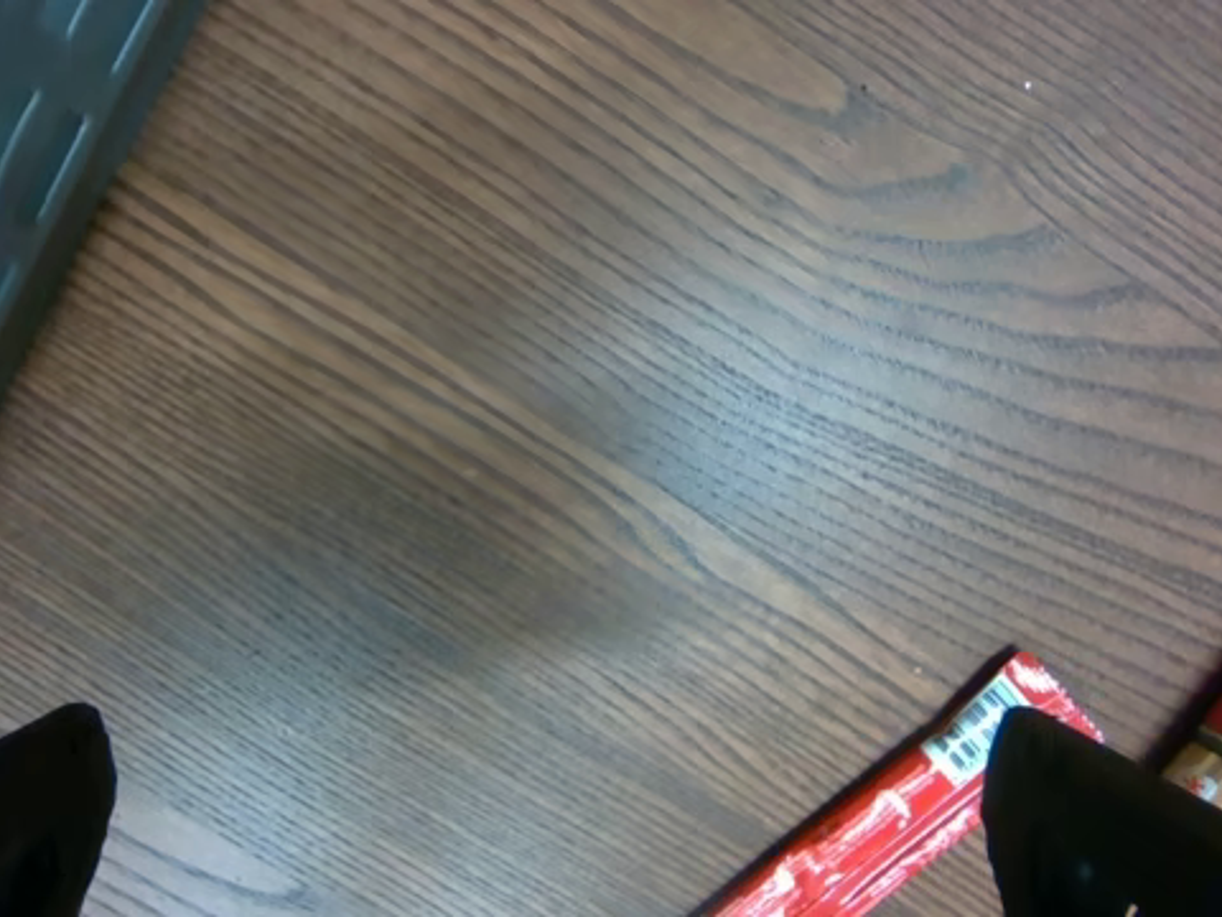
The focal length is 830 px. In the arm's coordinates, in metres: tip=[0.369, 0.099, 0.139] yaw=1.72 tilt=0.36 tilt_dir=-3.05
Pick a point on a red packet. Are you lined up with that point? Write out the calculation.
Red packet: pixel (905, 818)
Spot straight below the gripper: (524, 528)
Offset right in the picture ~ 0.113 m
Offset up in the picture ~ -0.085 m
Picture right, in the arm's axes = (cos(yaw), sin(yaw)) = (cos(1.72), sin(1.72)) = (-0.149, 0.989)
Picture up, in the arm's axes = (-sin(yaw), cos(yaw)) = (-0.989, -0.149)
Move = offset right * picture right + offset up * picture up = 0.113 * (-0.149, 0.989) + (-0.085) * (-0.989, -0.149) = (0.067, 0.124) m
Target = tip + move = (0.369, 0.099) + (0.067, 0.124) = (0.436, 0.223) m
Length of the move = sqrt(0.067**2 + 0.124**2) = 0.141 m
Lined up (within 0.02 m)? 0.141 >= 0.02, so no
